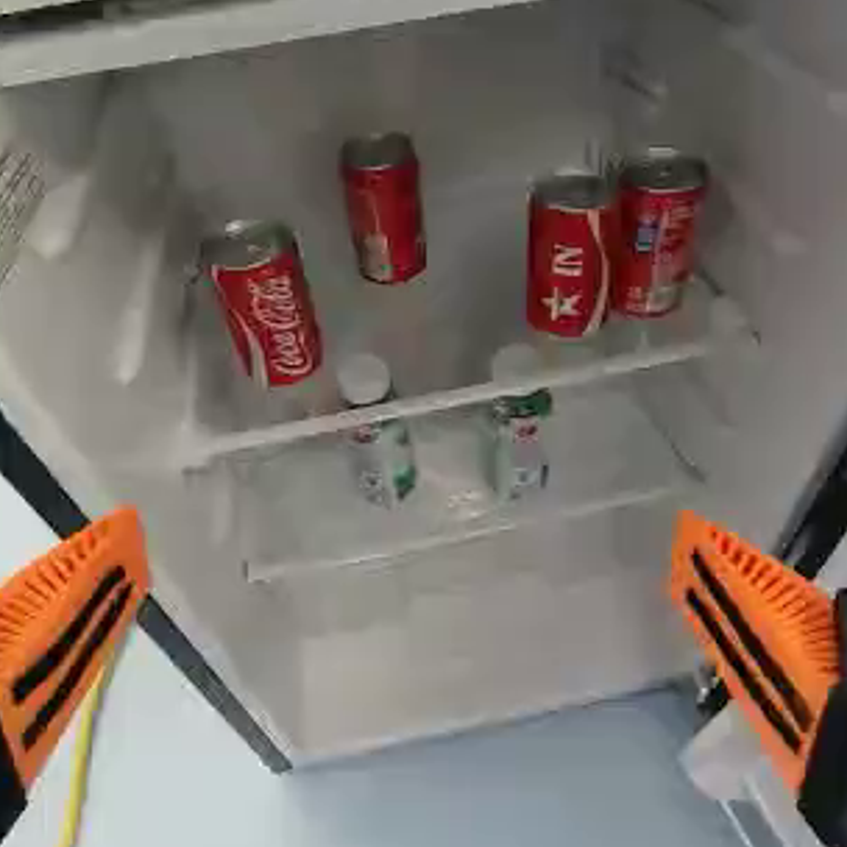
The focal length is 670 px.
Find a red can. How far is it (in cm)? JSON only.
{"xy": [254, 254], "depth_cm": 39.9}
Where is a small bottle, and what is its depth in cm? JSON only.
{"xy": [385, 463], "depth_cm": 56.3}
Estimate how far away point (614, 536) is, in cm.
72.3
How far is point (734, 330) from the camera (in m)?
0.45
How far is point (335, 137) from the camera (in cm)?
58.5
